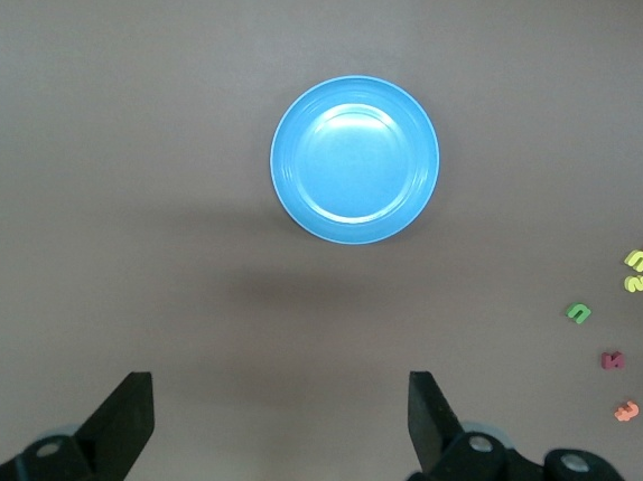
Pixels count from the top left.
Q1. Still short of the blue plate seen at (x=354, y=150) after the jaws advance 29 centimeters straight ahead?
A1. Yep.

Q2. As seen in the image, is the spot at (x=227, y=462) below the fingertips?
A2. Yep.

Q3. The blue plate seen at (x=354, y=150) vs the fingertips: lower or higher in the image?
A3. Higher.

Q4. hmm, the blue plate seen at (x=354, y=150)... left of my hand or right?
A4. Right.

